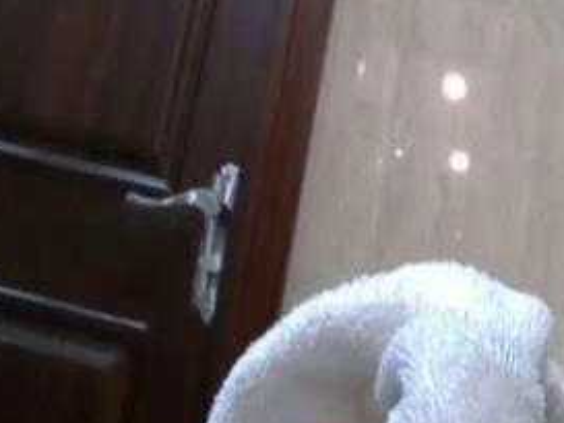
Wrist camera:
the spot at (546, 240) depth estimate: 0.677 m
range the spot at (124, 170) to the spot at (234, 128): 0.146 m
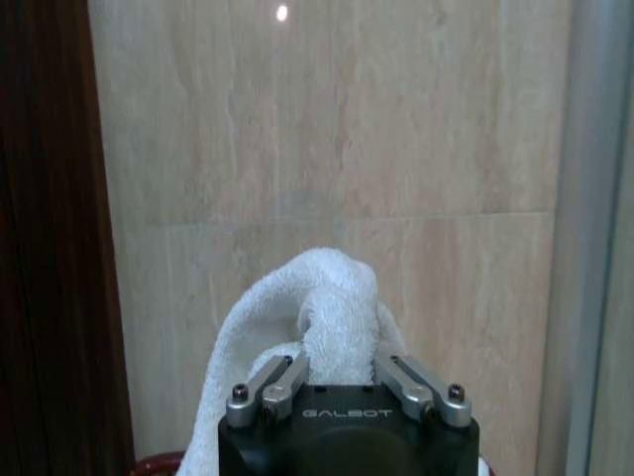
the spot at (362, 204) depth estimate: 0.362 m
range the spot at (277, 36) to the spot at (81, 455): 0.417 m
